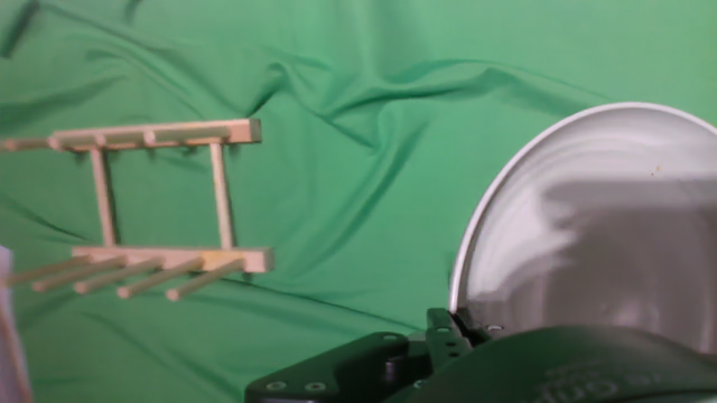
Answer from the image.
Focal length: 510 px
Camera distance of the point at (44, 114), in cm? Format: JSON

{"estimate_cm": 50}

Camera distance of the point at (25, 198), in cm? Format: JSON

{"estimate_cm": 52}

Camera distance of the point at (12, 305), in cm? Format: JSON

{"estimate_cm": 56}

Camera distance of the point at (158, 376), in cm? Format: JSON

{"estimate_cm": 52}

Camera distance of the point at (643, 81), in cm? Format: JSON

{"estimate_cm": 35}

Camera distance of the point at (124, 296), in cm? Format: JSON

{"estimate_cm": 37}

